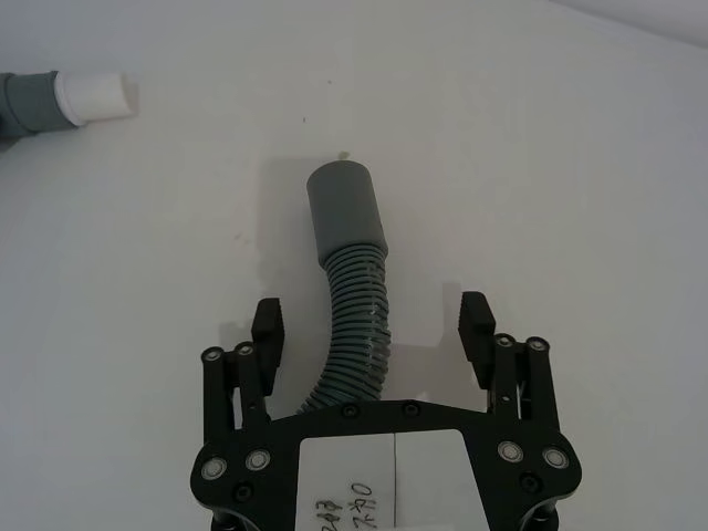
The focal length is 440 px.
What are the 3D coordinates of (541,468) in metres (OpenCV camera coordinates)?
(0.044, 0.048, 0.102)

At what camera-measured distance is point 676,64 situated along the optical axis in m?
0.22

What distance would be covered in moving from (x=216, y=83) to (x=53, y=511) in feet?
0.59

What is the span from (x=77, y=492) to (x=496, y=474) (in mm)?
134

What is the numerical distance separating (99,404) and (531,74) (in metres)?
0.24

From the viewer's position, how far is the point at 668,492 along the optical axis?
5.73 inches

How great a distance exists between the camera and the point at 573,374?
0.527 ft

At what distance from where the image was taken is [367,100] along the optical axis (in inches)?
7.94

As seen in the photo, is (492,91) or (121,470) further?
(492,91)

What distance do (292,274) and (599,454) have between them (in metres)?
0.13

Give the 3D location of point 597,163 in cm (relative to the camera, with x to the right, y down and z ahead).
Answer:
(10.9, -4.6, 19.5)

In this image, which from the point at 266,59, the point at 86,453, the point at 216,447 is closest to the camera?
the point at 216,447

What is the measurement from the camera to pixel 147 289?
0.17 metres

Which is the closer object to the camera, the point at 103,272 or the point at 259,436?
the point at 259,436

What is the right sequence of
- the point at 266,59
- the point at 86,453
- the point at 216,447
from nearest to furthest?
the point at 216,447 → the point at 86,453 → the point at 266,59

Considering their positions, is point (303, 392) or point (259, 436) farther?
point (303, 392)

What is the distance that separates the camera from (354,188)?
16.2cm

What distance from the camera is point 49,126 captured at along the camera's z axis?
0.606 feet

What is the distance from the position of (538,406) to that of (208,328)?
116 millimetres

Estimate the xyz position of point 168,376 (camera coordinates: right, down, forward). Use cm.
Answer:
(-6.8, 4.0, 15.6)

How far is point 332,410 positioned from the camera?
116 millimetres

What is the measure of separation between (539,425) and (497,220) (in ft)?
0.30

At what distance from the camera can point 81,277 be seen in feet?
0.56
